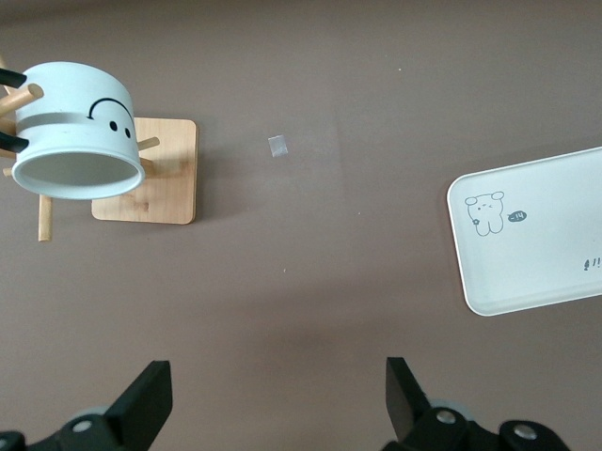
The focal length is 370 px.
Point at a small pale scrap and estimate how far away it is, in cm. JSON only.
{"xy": [277, 146], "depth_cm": 55.8}
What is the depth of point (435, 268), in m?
0.557
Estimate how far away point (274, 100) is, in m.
0.555
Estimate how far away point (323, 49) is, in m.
0.549
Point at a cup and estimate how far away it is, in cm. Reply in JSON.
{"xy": [75, 132], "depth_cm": 27.4}
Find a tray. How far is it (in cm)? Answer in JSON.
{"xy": [536, 244], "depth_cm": 54.9}
